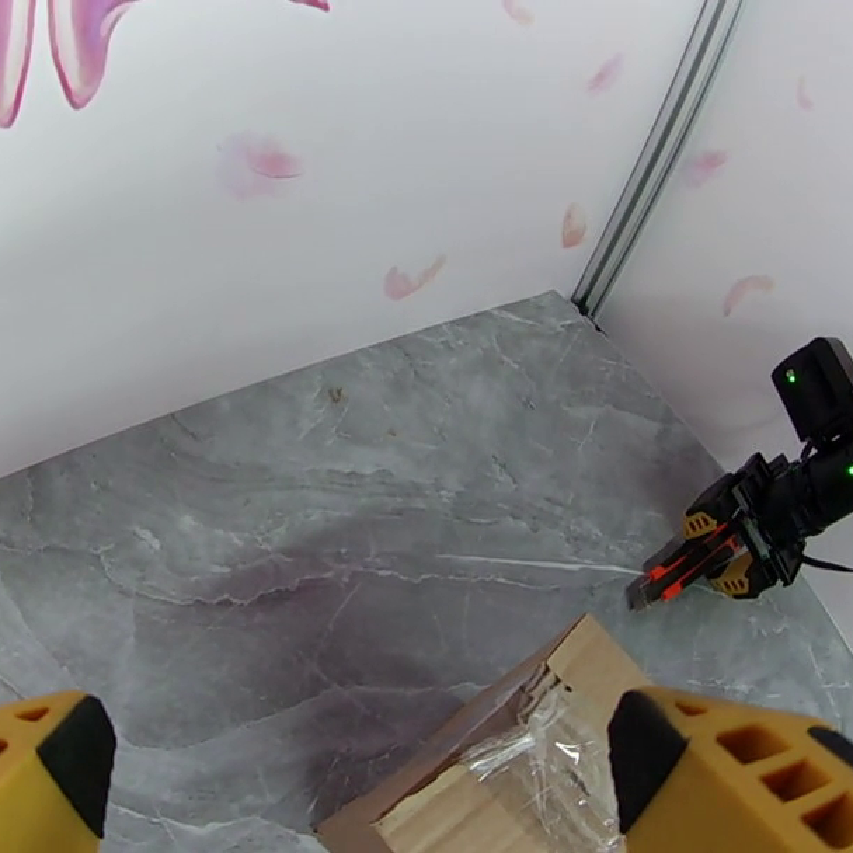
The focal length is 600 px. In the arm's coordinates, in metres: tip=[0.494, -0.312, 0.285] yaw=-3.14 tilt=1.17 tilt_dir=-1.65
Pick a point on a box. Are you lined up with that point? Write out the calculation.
Box: pixel (432, 807)
Where the gripper would land, going straight down: (280, 807)
Gap right in the picture ~ 0.043 m
Gap up in the picture ~ -0.008 m
Picture right, in the arm's axes = (cos(yaw), sin(yaw)) = (cos(-3.14), sin(-3.14)) = (-1.000, -0.002)
Picture up, in the arm's axes = (-sin(yaw), cos(yaw)) = (0.002, -1.000)
Move = gap right * picture right + gap up * picture up = 0.043 * (-1.000, -0.002) + (-0.008) * (0.002, -1.000) = (-0.043, 0.008) m
Goal = tip + move = (0.494, -0.312) + (-0.043, 0.008) = (0.451, -0.304) m
Distance to move = sqrt((-0.043)**2 + 0.008**2) = 0.044 m
Lined up (within 0.02 m)? 0.044 >= 0.02, so no
